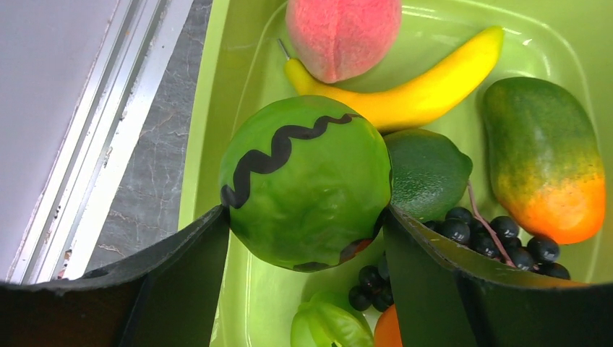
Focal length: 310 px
So how far away from us is point 543,191 in this picture, in centimeters? Answer in JSON. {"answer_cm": 20.1}
Which lies at a shorter distance from the camera: point 438,114 or point 323,280? Answer in JSON. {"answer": "point 438,114"}
Please tell me the depth of point 1,167 as seen from the camera. Report lengths in centimeters. Answer in JSON. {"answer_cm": 23.1}
If you stretched a string from point 216,157 straight to point 1,167, how long would it be, in centimeters? Answer in JSON. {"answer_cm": 18.2}
Need depth of point 582,118 from the camera. Report lengths in centimeters. Answer in JSON. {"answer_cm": 19.8}
What's the depth to point 538,204, in centimeters? Answer in JSON. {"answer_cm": 20.3}
